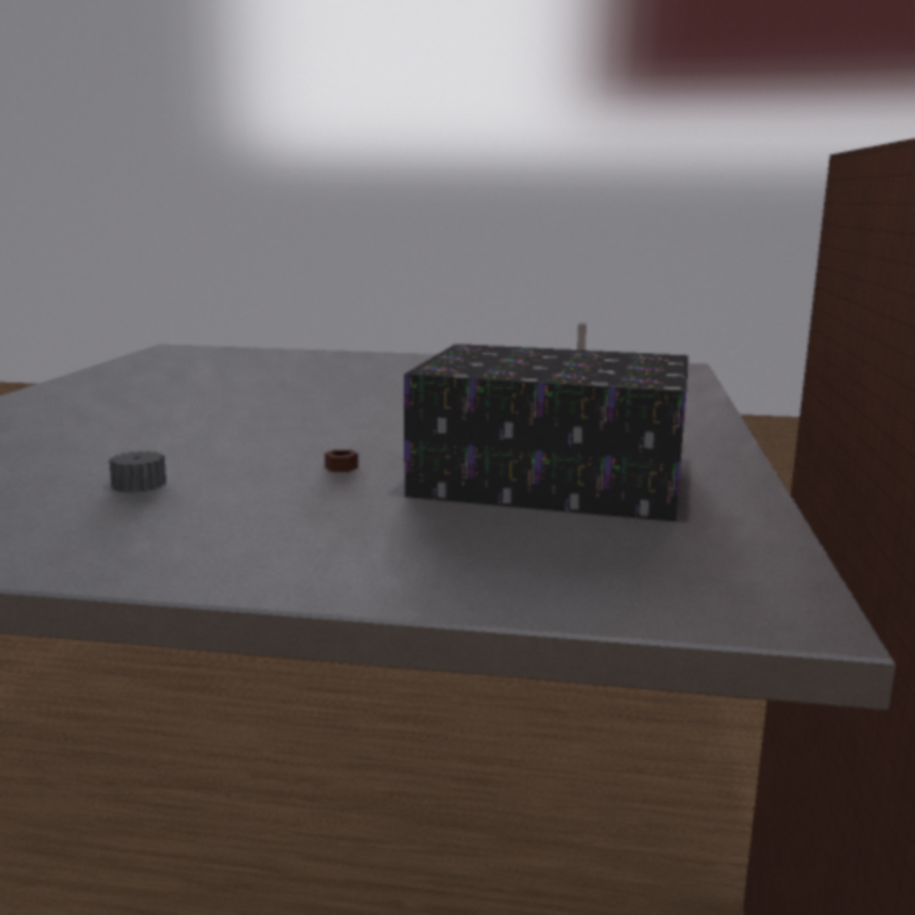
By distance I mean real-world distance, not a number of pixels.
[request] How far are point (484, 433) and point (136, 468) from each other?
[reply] about 10.9 inches
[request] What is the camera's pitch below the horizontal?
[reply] about 16 degrees
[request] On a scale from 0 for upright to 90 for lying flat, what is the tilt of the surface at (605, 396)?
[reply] about 0 degrees
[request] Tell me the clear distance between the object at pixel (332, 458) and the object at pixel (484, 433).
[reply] about 2.4 inches
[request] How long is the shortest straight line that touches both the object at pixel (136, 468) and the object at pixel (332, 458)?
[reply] about 5.2 inches
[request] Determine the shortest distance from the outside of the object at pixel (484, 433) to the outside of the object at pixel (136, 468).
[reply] about 7.8 inches
